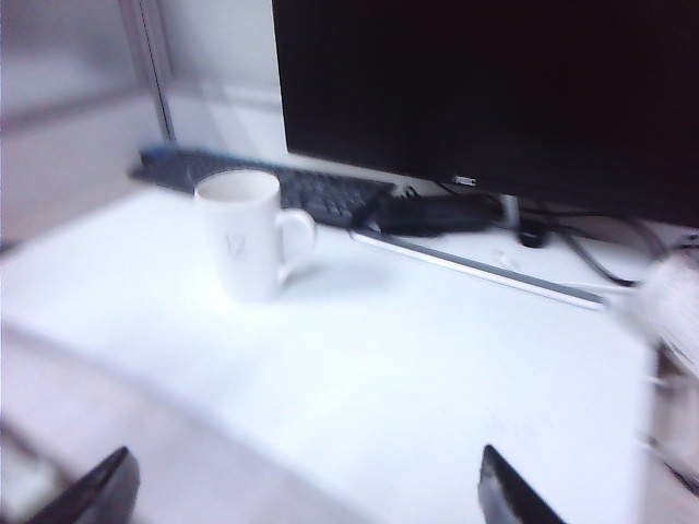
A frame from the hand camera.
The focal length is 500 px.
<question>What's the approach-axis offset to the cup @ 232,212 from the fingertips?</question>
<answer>Around 14.3 in to go.</answer>
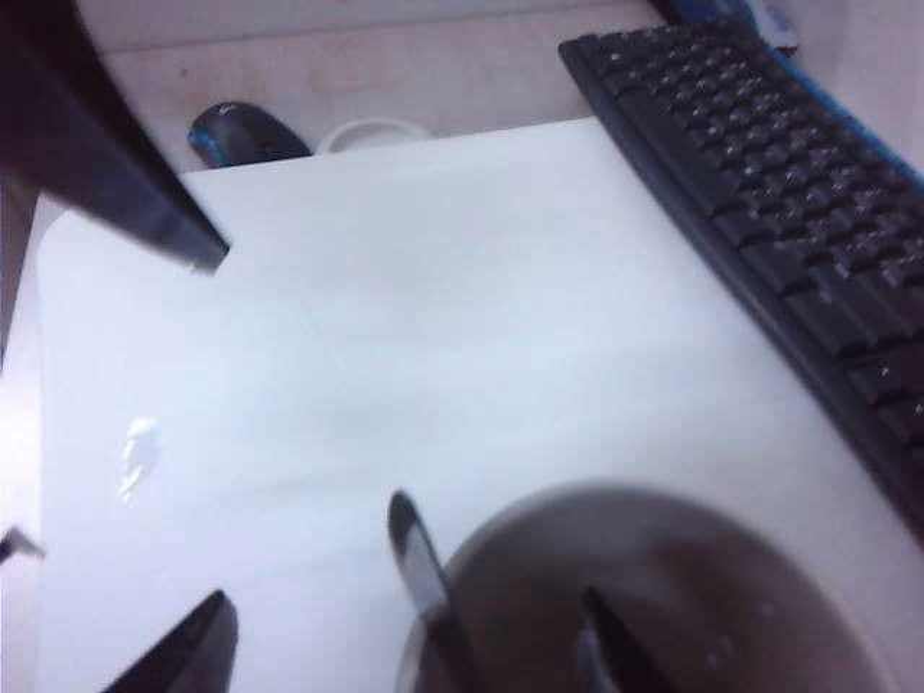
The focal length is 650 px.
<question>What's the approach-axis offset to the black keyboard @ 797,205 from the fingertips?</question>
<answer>Around 10.5 in to go.</answer>
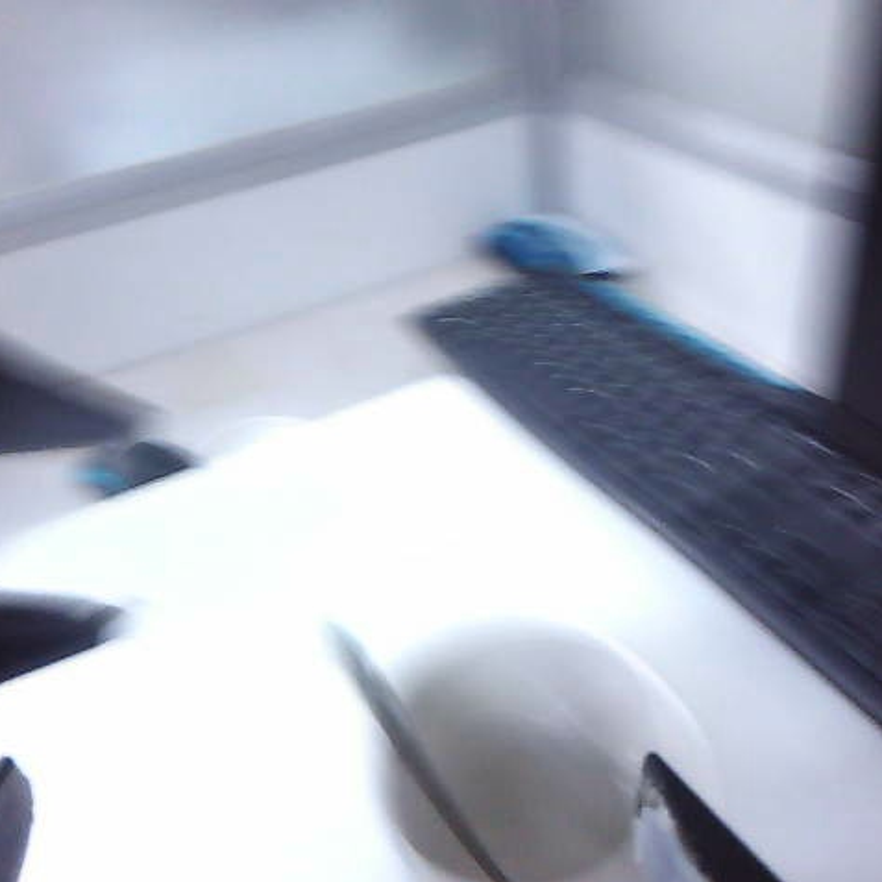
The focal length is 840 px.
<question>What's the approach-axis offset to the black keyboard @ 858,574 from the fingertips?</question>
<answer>Around 9.0 in to go.</answer>
